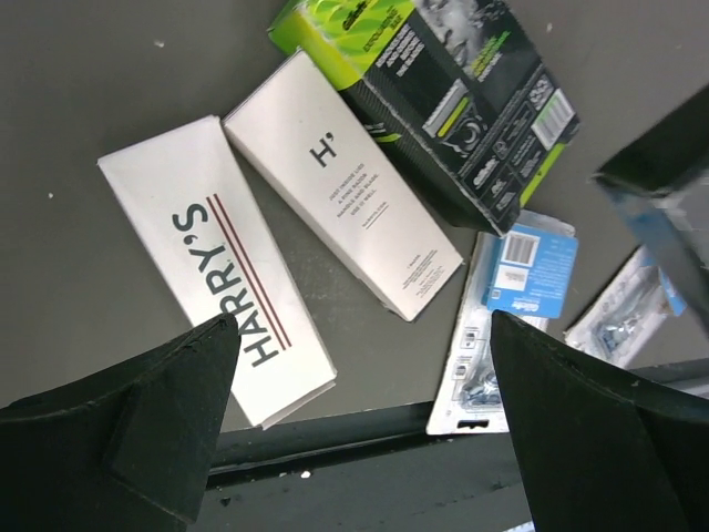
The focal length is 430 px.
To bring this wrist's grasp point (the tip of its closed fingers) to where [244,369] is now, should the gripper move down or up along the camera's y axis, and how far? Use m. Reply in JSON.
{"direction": "down", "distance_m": 0.038}

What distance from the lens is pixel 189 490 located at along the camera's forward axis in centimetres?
10.8

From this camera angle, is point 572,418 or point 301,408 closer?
point 572,418

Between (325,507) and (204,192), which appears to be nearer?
(204,192)

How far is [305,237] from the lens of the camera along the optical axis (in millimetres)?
276

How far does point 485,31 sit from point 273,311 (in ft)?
0.649

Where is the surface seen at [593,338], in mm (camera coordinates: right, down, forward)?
(232, 72, 428)

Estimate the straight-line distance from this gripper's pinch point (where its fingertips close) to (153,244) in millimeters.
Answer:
120

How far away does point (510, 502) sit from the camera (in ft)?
1.390

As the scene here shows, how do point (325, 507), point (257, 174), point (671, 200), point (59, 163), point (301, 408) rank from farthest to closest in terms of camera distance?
point (325, 507) > point (301, 408) > point (257, 174) > point (59, 163) > point (671, 200)

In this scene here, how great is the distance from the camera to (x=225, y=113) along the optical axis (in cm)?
23.9

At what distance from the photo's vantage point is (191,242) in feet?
0.702

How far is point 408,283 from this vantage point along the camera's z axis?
0.908 feet

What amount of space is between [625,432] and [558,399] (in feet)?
0.082

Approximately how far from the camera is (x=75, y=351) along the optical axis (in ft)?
0.762

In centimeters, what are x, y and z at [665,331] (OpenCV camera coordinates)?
(35.2, 7.5, 49.4)

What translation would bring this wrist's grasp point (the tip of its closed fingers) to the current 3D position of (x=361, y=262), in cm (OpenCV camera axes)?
(0.0, -2.2, 11.0)

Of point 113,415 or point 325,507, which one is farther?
point 325,507

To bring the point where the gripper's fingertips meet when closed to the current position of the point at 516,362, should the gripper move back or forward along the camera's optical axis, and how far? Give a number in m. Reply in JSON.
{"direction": "back", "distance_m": 0.027}

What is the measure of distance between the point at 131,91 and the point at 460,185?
184mm

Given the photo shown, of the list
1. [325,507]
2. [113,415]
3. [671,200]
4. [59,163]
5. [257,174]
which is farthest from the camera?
[325,507]

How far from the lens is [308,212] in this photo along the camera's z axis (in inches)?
9.38

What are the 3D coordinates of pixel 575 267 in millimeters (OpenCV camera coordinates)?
(200, 1, 399)

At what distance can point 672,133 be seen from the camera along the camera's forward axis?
126 mm

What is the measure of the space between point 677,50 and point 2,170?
52.6cm

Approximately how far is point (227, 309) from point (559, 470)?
0.177 meters

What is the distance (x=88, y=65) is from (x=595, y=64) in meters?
0.367
